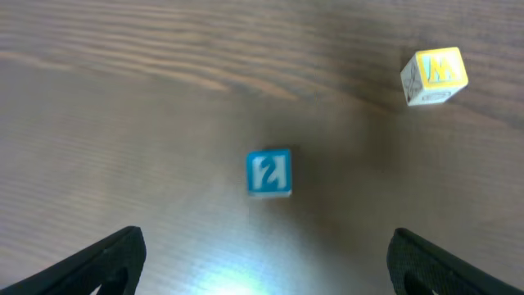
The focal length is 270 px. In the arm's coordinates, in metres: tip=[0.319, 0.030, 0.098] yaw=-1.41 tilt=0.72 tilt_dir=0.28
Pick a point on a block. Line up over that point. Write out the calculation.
Block: pixel (434, 76)
Going straight down, the gripper lands at: (277, 230)
Error right in the image: about 0.112 m
Error up in the image: about 0.105 m
Image right, in the arm's axes = (cos(yaw), sin(yaw)) = (cos(-1.41), sin(-1.41)) = (0.160, -0.987)
Image up, in the arm's axes = (-sin(yaw), cos(yaw)) = (0.987, 0.160)
Move = error right * image right + error up * image up = 0.112 * (0.160, -0.987) + 0.105 * (0.987, 0.160) = (0.122, -0.094) m
Target = tip + move = (0.319, 0.030) + (0.122, -0.094) = (0.441, -0.064) m
Length of the move = sqrt(0.122^2 + (-0.094)^2) = 0.154 m
Lined up already (within 0.02 m)? 0.154 >= 0.02, so no
